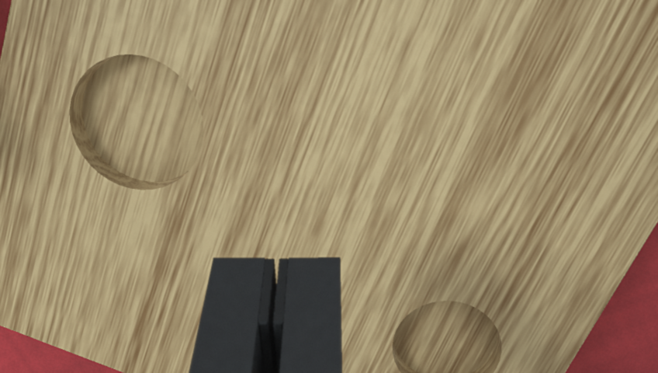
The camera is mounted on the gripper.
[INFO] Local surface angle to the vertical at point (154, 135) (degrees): 90
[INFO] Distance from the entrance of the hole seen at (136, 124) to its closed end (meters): 0.008
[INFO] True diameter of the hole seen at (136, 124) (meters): 0.039
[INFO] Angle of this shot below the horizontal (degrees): 71
